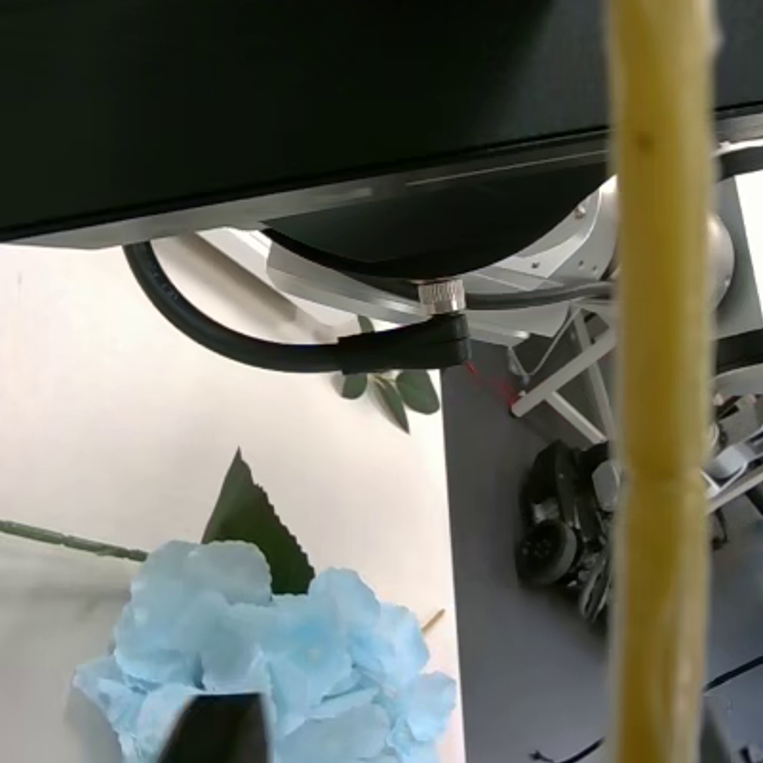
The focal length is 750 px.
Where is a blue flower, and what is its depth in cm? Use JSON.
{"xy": [341, 684], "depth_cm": 31.3}
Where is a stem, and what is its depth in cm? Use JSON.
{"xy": [29, 531], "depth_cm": 33.5}
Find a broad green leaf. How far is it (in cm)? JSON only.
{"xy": [417, 389], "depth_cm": 73.7}
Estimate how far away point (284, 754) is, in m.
0.295
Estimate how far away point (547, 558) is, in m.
2.240
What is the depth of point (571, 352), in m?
3.580
